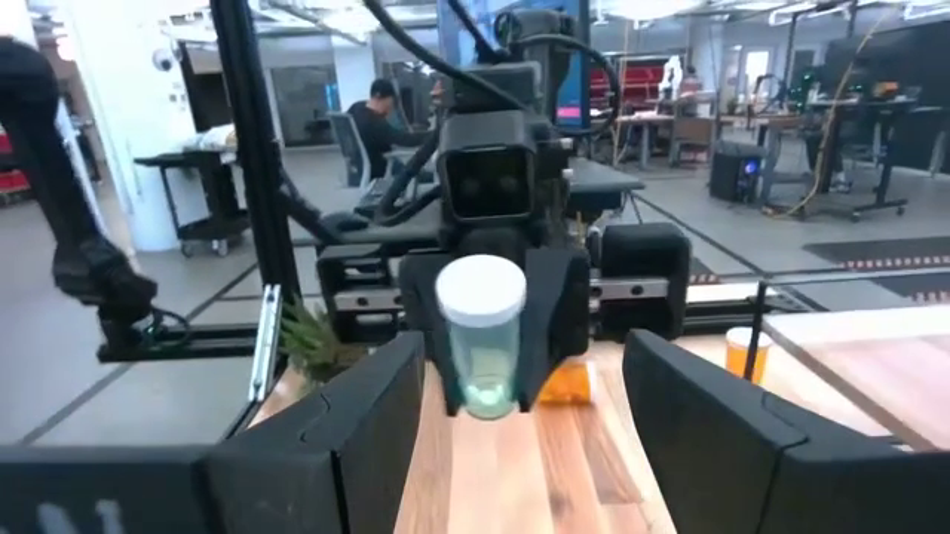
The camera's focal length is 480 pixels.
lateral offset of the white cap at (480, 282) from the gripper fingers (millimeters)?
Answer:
left 11 millimeters
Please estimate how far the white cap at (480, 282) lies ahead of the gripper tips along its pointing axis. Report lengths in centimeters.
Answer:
about 4.6 centimeters
